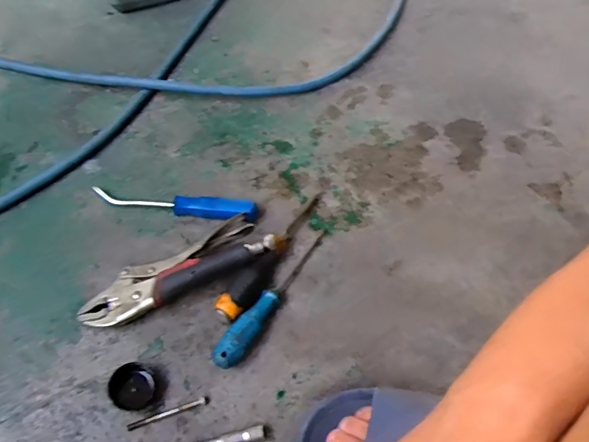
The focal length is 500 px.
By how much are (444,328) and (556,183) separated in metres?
0.272

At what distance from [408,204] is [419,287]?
113mm

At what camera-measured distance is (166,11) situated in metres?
0.782

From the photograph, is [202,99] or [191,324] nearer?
[191,324]

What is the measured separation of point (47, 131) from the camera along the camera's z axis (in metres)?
0.647

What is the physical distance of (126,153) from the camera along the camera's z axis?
644mm

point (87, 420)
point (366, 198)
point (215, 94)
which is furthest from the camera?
point (215, 94)

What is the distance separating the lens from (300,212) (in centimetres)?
60.8

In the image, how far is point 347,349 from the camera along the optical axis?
524 mm

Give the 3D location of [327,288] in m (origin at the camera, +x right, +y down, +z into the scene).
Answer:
(0.037, 0.076, 0.557)

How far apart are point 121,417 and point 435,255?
37.7cm

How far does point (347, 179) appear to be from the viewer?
640 millimetres

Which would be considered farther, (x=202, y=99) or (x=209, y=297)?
(x=202, y=99)

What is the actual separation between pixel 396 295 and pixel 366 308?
0.124 feet

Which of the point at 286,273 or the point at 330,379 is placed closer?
the point at 330,379

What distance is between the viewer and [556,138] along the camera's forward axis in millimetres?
701

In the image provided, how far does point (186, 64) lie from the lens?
0.741m

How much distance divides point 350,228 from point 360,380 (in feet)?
0.585

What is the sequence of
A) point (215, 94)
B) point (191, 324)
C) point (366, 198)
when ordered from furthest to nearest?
point (215, 94) > point (366, 198) > point (191, 324)

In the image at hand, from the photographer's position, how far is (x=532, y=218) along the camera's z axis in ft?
2.036

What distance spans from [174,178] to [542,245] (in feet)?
1.513

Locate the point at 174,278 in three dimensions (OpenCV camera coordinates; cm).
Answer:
(-12.7, 6.1, 52.6)

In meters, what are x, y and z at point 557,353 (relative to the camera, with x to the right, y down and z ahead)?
(0.122, 0.061, 0.229)
